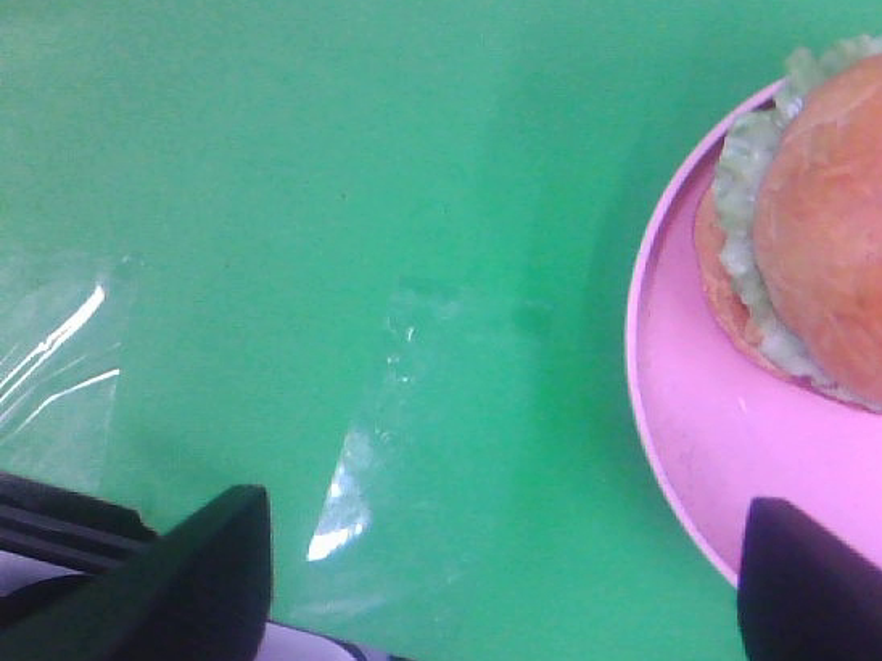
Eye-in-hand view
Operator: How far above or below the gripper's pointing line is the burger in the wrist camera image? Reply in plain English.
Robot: To line the gripper up with the burger in its own frame, it must move 2.9 cm up.
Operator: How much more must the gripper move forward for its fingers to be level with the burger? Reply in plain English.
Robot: Looking down the gripper's axis, the fingertips are behind the burger by 8.4 cm.
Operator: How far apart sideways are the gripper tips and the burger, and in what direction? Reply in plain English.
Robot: The off-center distance of the burger from the gripper centerline is 8.3 cm to the right.
